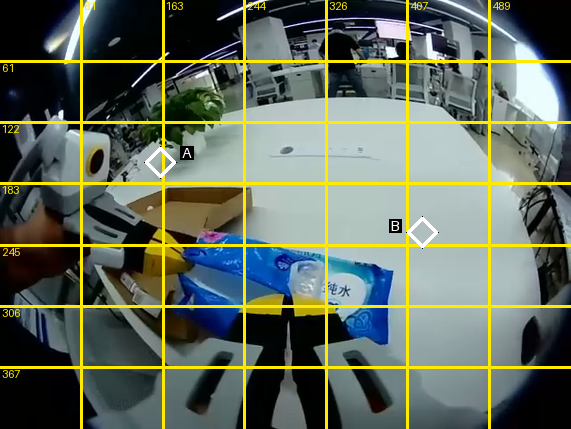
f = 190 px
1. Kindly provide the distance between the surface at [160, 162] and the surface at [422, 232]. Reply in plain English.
The distance separating the surface at [160, 162] and the surface at [422, 232] is roughly 1154 mm.
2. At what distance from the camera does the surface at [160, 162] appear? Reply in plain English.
From the viewpoint of this photo, the surface at [160, 162] is 855 mm away.
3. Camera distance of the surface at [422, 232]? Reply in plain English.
Seen from the camera, the surface at [422, 232] lies at a depth of 259 mm.
